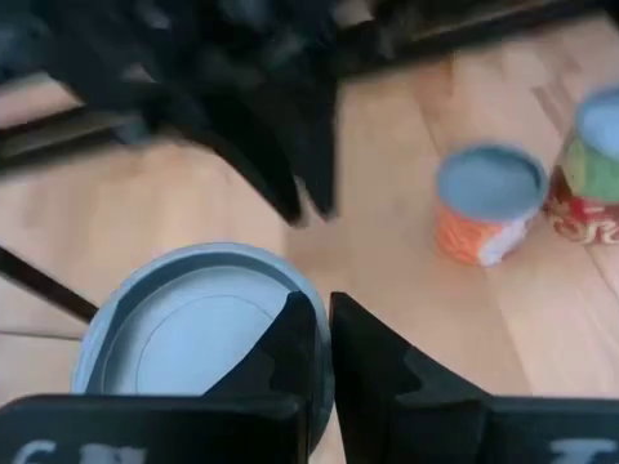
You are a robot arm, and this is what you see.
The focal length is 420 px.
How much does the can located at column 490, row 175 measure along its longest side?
3.1 in
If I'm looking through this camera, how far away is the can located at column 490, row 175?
10.2 in
